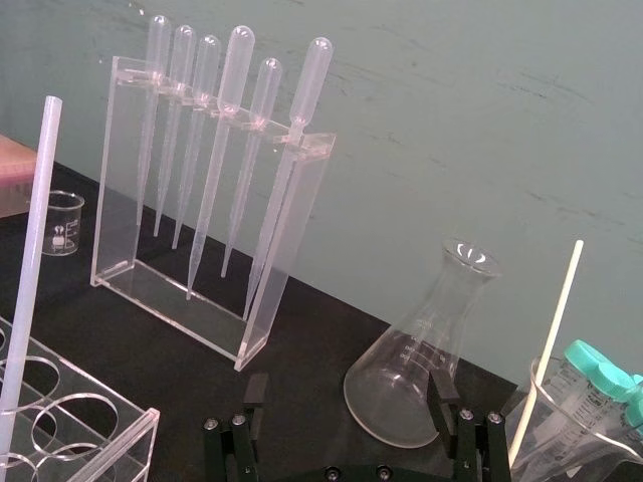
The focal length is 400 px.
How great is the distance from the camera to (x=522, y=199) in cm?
59.0

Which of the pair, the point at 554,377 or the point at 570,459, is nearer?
the point at 570,459

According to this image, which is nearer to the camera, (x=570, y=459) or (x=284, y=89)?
(x=570, y=459)

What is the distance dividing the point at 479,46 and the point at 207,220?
1.556 feet

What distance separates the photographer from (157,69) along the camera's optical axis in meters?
0.273

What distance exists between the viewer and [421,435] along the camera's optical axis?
292 millimetres

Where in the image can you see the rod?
[35,231]

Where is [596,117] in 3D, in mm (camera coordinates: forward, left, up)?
(530, -367, 175)

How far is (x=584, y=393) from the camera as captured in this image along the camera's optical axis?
260 millimetres

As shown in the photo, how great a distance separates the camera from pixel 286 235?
273 mm

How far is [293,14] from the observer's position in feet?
2.023

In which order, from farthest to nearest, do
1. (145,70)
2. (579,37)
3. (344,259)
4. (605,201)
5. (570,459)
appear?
(344,259) > (605,201) > (579,37) > (145,70) > (570,459)

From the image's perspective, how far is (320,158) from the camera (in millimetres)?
266

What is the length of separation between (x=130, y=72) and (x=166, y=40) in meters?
0.034

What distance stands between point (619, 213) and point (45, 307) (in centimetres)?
68.8

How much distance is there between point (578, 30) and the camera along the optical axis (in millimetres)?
508

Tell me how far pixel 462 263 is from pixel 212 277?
0.852 ft

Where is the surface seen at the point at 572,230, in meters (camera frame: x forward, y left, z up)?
(0.581, -0.365, 0.025)
